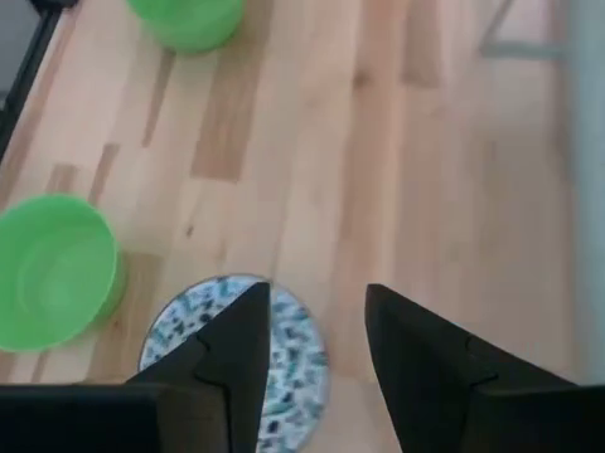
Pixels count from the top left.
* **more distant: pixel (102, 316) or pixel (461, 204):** Pixel (461, 204)
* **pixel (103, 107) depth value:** 15 inches
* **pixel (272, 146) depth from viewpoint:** 14 inches
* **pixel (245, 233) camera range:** 13 inches
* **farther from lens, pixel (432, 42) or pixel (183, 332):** Pixel (432, 42)
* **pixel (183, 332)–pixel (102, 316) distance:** 3 inches
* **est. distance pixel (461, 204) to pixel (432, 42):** 7 inches
